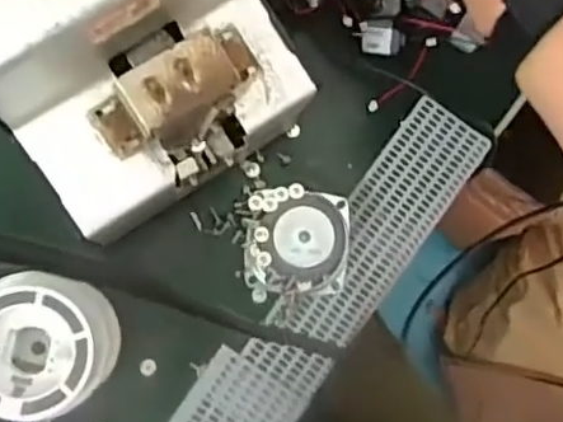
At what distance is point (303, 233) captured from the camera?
37.8 centimetres

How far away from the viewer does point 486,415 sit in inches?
39.93

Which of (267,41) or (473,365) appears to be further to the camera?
(473,365)

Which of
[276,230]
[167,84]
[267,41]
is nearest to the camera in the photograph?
[167,84]

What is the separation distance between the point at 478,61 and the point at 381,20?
0.059 m

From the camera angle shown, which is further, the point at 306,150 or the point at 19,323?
the point at 306,150

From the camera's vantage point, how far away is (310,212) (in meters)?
0.379

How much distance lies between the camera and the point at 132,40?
12.68 inches

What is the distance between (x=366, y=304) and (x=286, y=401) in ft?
0.221

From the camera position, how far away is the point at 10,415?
0.298m

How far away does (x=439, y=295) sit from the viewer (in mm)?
1090

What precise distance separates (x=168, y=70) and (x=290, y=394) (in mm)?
185

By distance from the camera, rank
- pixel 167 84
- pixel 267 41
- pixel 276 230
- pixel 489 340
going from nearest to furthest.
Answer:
pixel 167 84
pixel 267 41
pixel 276 230
pixel 489 340

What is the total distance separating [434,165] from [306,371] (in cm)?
13.5

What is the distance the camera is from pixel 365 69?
1.356ft

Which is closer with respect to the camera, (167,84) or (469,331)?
(167,84)

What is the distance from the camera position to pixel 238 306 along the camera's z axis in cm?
39.4

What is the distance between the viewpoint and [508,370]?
3.286 ft

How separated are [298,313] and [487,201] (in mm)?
571

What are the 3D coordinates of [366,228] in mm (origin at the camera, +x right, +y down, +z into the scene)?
(47, 10, 408)

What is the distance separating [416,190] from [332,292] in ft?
0.244

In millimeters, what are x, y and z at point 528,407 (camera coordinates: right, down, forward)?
(337, 268, 991)

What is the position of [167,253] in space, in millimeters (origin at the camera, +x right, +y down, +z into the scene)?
(-60, 23, 392)
